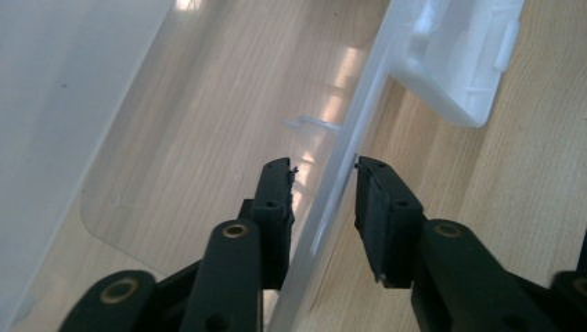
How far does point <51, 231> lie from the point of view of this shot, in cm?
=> 21.6 cm.
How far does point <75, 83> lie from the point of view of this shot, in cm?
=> 23.5 cm.
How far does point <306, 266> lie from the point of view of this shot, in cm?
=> 8.2 cm.
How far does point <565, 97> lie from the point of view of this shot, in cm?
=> 15.3 cm.
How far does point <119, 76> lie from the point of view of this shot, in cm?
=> 22.7 cm.
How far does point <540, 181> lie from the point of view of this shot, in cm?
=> 14.8 cm.
